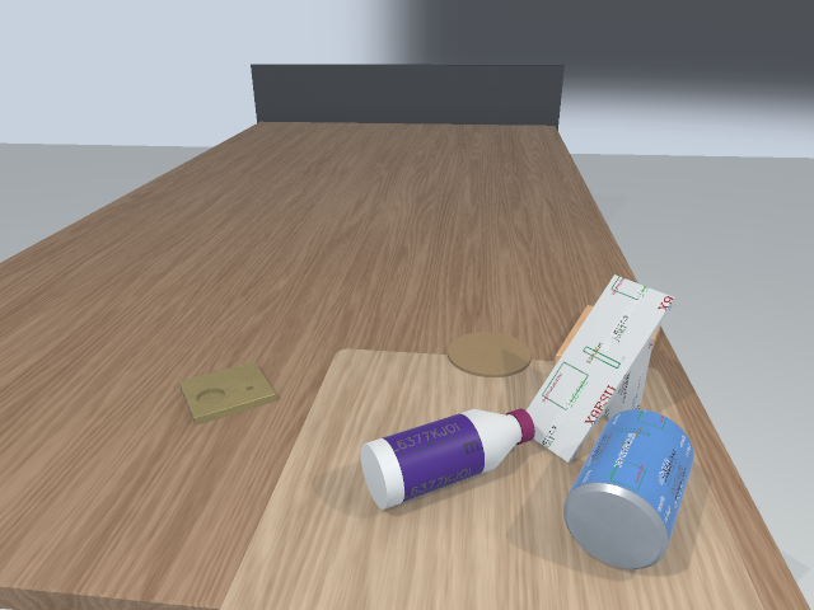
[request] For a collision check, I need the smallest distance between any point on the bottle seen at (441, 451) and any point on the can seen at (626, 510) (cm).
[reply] 5.4
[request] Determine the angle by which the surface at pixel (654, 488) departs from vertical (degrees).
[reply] 58
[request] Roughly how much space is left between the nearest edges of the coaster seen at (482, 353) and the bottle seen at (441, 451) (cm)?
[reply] 10.8
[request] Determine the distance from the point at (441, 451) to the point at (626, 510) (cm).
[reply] 14.6
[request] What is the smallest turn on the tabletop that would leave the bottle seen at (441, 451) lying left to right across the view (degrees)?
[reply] 26
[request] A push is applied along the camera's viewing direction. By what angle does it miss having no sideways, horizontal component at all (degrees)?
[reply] 64
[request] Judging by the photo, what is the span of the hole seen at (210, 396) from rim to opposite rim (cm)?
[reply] 2.9
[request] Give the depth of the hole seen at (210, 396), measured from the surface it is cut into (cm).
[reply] 0.5
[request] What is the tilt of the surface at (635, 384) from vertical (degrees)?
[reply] 0
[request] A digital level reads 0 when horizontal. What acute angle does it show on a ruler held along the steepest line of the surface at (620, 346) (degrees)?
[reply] 46
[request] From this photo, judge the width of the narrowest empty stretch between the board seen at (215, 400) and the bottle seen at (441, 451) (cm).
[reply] 15.8
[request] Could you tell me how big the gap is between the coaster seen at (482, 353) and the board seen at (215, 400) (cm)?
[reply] 20.1
